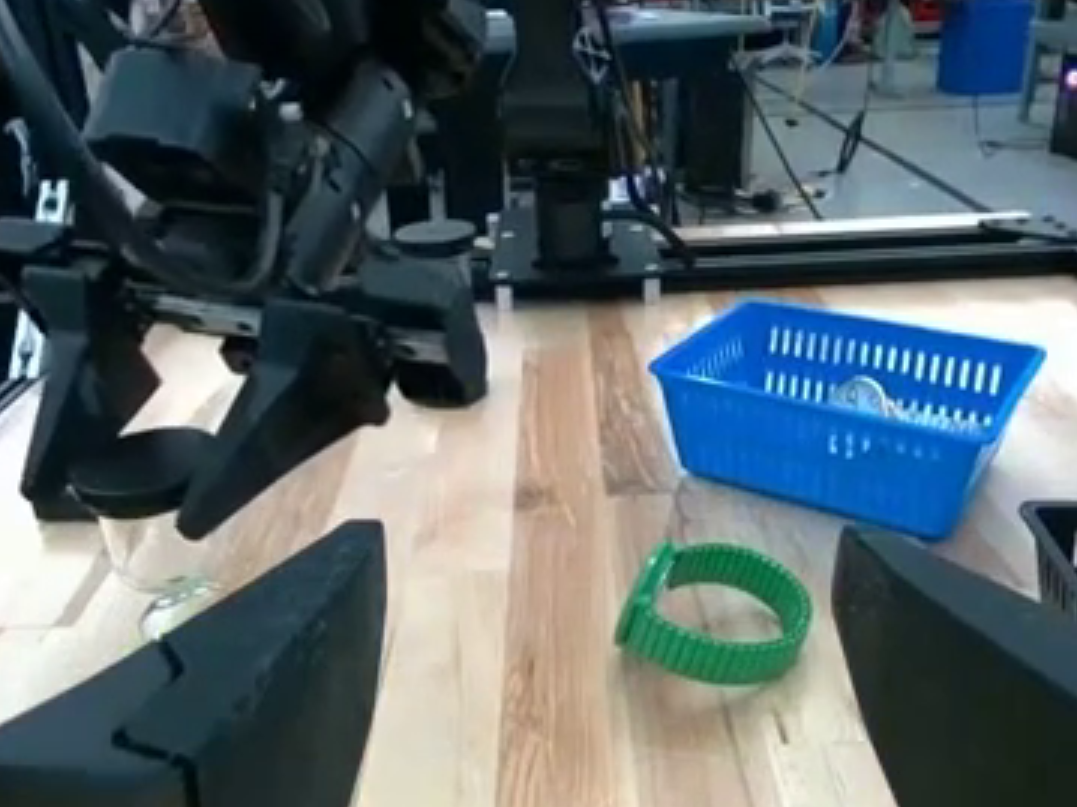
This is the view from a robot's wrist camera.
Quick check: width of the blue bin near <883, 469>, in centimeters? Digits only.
14.6
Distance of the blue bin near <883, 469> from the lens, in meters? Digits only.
0.415
